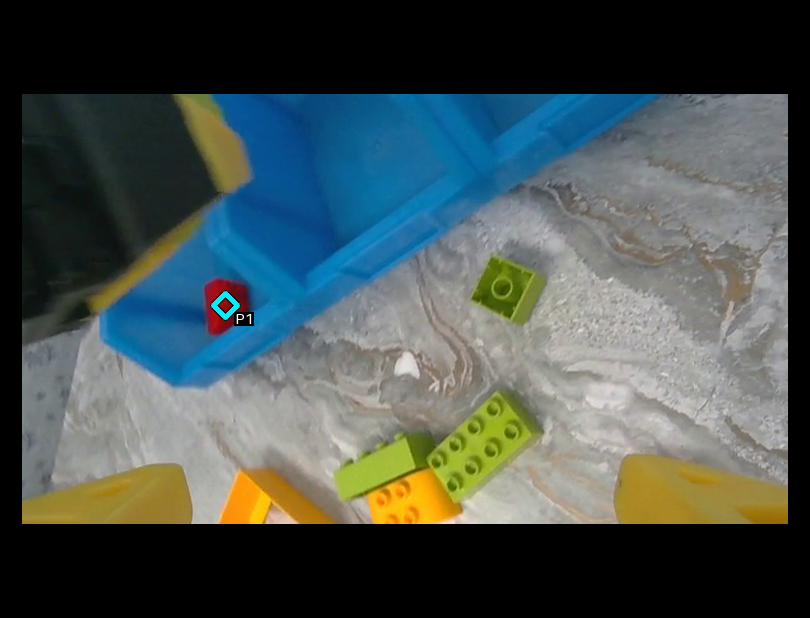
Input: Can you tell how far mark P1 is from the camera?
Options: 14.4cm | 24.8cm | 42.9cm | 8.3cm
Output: 42.9cm
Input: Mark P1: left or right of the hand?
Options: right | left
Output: left
